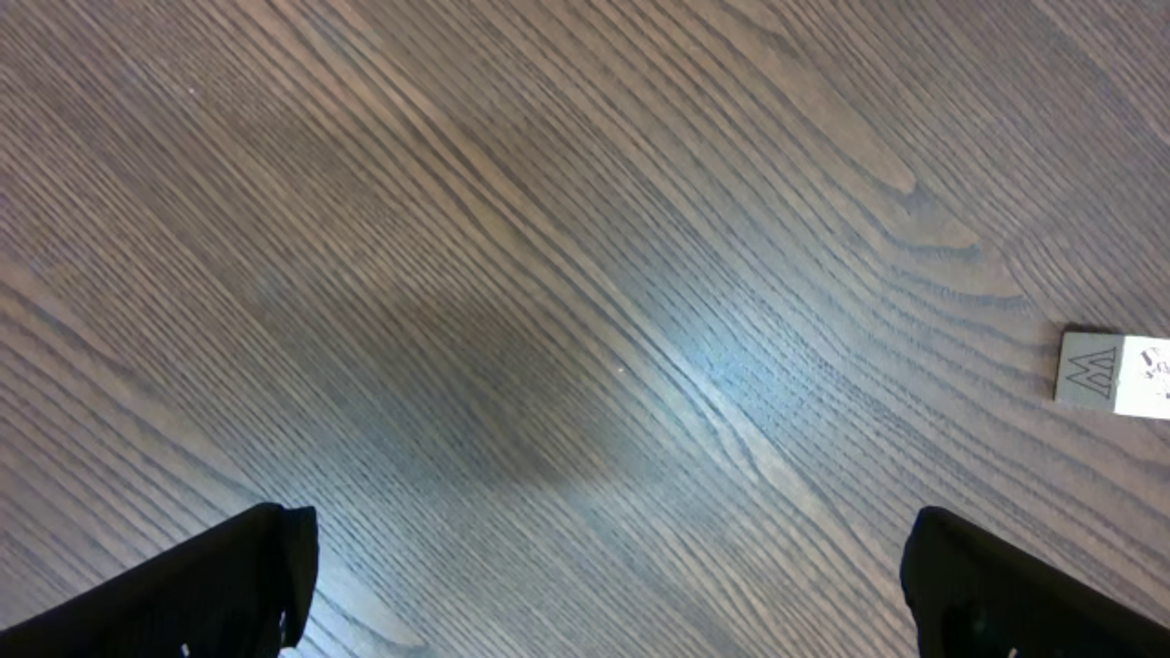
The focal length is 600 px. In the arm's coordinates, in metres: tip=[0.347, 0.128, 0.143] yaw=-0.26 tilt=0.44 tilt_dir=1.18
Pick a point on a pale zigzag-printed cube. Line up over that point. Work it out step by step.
Pale zigzag-printed cube: pixel (1116, 371)
Spot straight below the gripper: (560, 405)
Error right in the image ≈ 0.214 m
Error up in the image ≈ 0.019 m
Image right, in the arm's axes = (cos(yaw), sin(yaw)) = (cos(-0.26), sin(-0.26)) = (0.966, -0.257)
Image up, in the arm's axes = (-sin(yaw), cos(yaw)) = (0.257, 0.966)
Move = error right × image right + error up × image up = 0.214 × (0.966, -0.257) + 0.019 × (0.257, 0.966) = (0.212, -0.037) m
Goal = tip + move = (0.347, 0.128) + (0.212, -0.037) = (0.559, 0.091) m
Length of the move = √(0.212² + (-0.037)²) = 0.215 m
Already lined up (within 0.02 m)? 0.215 ≥ 0.02, so no
